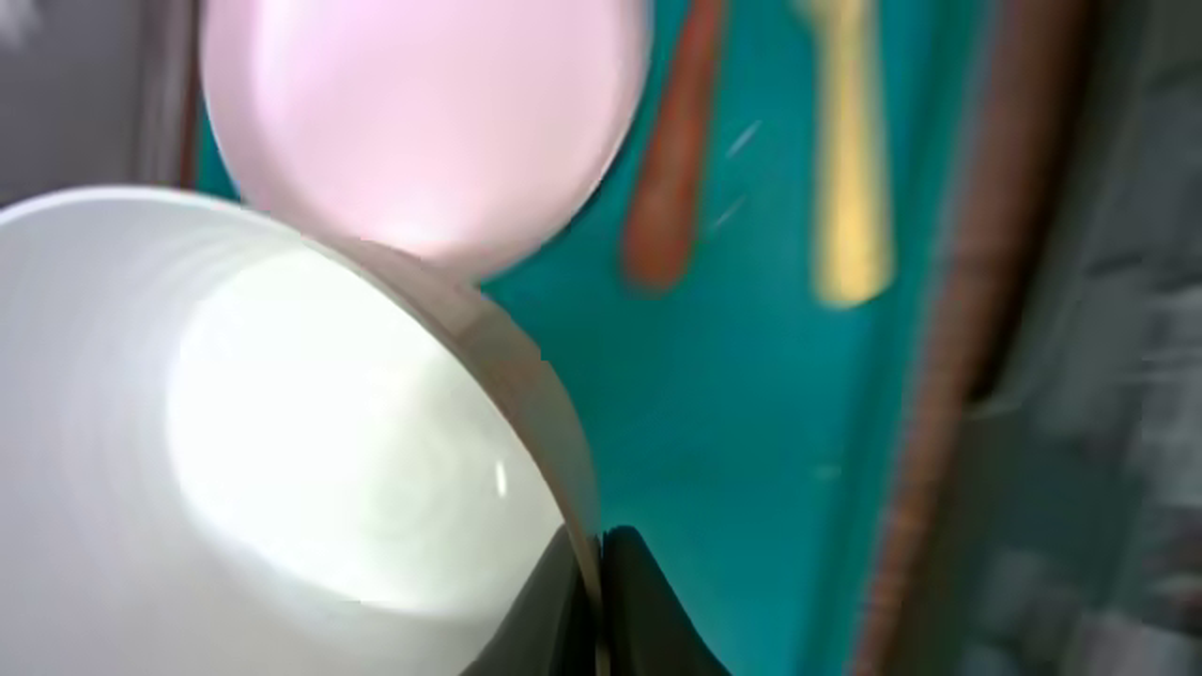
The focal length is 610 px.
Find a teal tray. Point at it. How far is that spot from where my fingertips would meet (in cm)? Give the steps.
Where the fingertips would meet: pixel (594, 558), depth ≈ 9.5 cm
Teal tray: pixel (737, 384), depth ≈ 23.6 cm
Forward = object depth - fingertip depth = 23.6 - 9.5 = 14.1 cm
Right of the fingertips ≈ 5.5 cm
Down from the fingertips ≈ -1.6 cm
Total distance = sqrt(forward^2 + right^2 + down^2) = sqrt(14.1^2 + 5.5^2 + (-1.6)^2) = 15.2 cm
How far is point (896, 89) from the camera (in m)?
0.216
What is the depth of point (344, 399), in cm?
12.9
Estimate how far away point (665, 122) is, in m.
0.215
